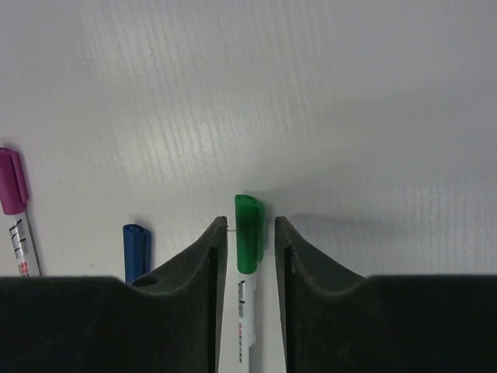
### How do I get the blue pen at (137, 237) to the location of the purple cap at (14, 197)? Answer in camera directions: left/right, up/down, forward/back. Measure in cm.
Left 8.1 centimeters, then up 2.2 centimeters, then forward 1.3 centimeters.

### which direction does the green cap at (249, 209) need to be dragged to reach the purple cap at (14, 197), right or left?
Left.

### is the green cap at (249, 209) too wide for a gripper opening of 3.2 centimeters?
Nope.

